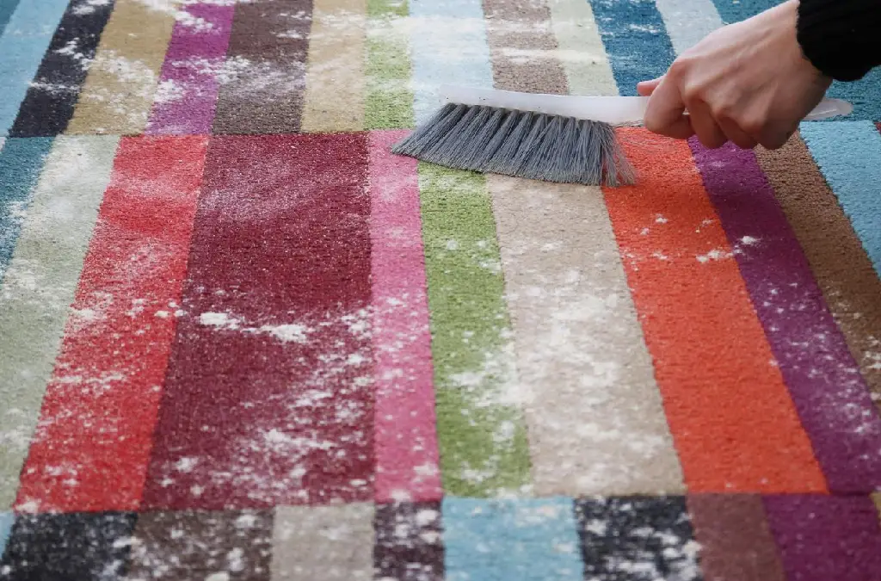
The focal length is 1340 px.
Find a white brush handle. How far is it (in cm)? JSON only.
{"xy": [591, 106], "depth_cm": 93.2}
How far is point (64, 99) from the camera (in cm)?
100.1
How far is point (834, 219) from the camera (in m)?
0.893
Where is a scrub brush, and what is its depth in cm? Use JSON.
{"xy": [539, 135], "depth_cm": 94.5}
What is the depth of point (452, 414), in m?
0.757
